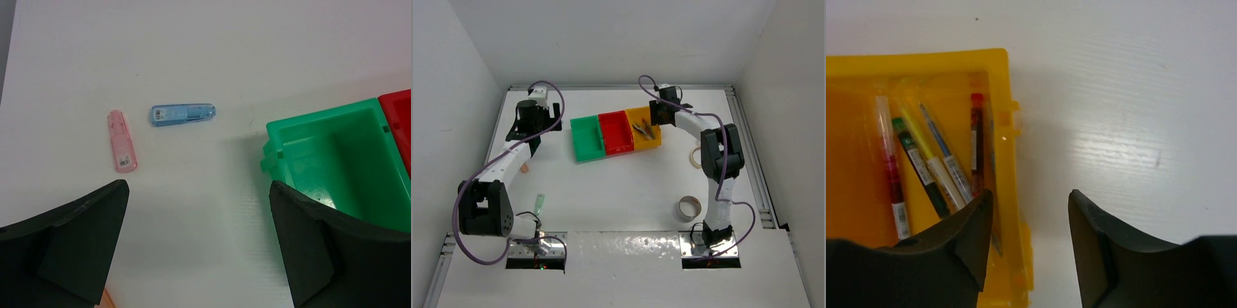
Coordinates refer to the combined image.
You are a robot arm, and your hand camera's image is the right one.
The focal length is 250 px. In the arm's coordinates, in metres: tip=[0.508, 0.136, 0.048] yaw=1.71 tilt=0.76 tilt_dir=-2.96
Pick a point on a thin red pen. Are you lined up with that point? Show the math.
Thin red pen: pixel (891, 170)
Going straight down, the gripper lands at: (1034, 178)
Error right in the image ≈ -0.107 m
Error up in the image ≈ 0.010 m
Image right, in the arm's axes = (cos(yaw), sin(yaw)) = (cos(1.71), sin(1.71)) = (-0.139, 0.990)
Image up, in the arm's axes = (-sin(yaw), cos(yaw)) = (-0.990, -0.139)
Move = error right × image right + error up × image up = -0.107 × (-0.139, 0.990) + 0.010 × (-0.990, -0.139) = (0.005, -0.107) m
Goal = tip + move = (0.508, 0.136) + (0.005, -0.107) = (0.513, 0.029) m
Distance to move = √(0.005² + (-0.107)²) = 0.107 m
Lined up (within 0.02 m)? 0.107 ≥ 0.02, so no
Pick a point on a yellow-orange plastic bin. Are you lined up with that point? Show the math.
Yellow-orange plastic bin: pixel (922, 61)
Going straight down, the gripper lands at: (1034, 178)
Error right in the image ≈ -0.052 m
Error up in the image ≈ 0.072 m
Image right, in the arm's axes = (cos(yaw), sin(yaw)) = (cos(1.71), sin(1.71)) = (-0.139, 0.990)
Image up, in the arm's axes = (-sin(yaw), cos(yaw)) = (-0.990, -0.139)
Move = error right × image right + error up × image up = -0.052 × (-0.139, 0.990) + 0.072 × (-0.990, -0.139) = (-0.064, -0.061) m
Goal = tip + move = (0.508, 0.136) + (-0.064, -0.061) = (0.444, 0.075) m
Distance to move = √((-0.064)² + (-0.061)²) = 0.088 m
Lined up (within 0.02 m)? 0.088 ≥ 0.02, so no
